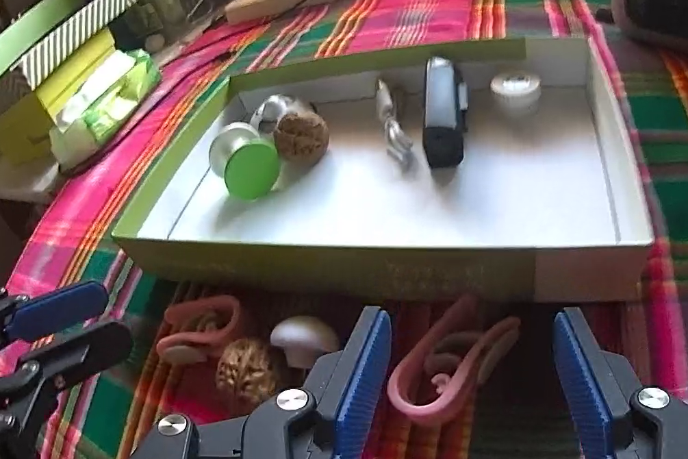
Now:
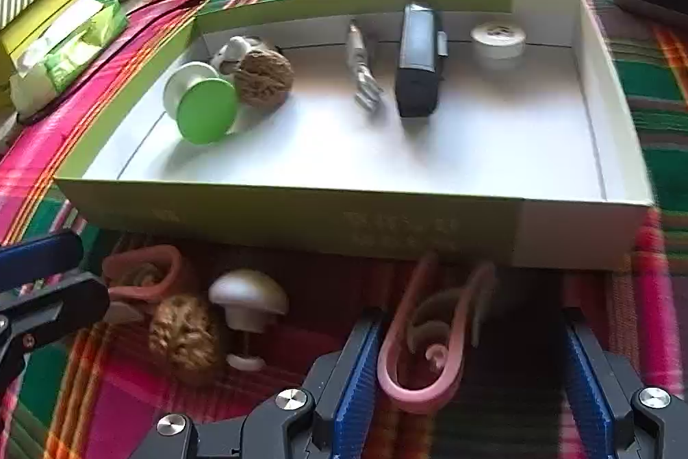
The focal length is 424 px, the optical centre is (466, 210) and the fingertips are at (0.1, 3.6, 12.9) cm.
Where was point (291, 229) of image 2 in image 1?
[338, 280]
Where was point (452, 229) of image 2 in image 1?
[481, 274]
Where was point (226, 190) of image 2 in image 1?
[278, 249]
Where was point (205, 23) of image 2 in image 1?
[240, 83]
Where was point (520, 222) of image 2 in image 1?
[537, 266]
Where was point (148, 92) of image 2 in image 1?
[193, 151]
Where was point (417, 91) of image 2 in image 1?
[441, 146]
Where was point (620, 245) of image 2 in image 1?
[632, 277]
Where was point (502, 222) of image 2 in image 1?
[525, 267]
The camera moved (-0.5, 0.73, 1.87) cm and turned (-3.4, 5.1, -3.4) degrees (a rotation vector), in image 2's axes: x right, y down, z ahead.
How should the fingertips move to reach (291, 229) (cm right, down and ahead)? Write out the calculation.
Match in image 1: (338, 280)
Lens distortion: too large to triangulate
Depth by eye: about 13.1 cm
Right of the camera: about -5.8 cm
Down from the camera: about 0.6 cm
From the fingertips = (right, down, depth) - fingertips = (-5.8, 0.6, 13.1) - (0.1, 3.6, 12.9) = (-5.9, -3.0, 0.2) cm
Between the fingers? no
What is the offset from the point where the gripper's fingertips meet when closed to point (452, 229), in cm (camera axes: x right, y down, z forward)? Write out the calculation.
Match in image 1: (481, 274)
Lens distortion: small
With the camera's turn undone = (481, 274) rotated by (3.4, -5.1, 3.4) degrees = (440, 248)
Parallax in y = 248 - 229 = 19 px
Pixels from centre = 248 - 210 = 38 px
Depth = (focal length * move down - pixels from centre * move ahead) / parallax = (424 * 0.73 - 38 * 1.87) / 19 = (309.52 - 71.06) / 19 = 238.46 / 19 = 12.6 cm
Right of the camera = (x - centre x) * depth / focal length = (452 - 466) * 12.6 / 424 = -0.4 cm
Down from the camera = (y - centre y) * depth / focal length = (229 - 210) * 12.6 / 424 = 0.6 cm
From the fingertips = (right, down, depth) - fingertips = (-0.4, 0.6, 12.6) - (0.1, 3.6, 12.9) = (-0.5, -3.0, -0.3) cm
Between the fingers? no
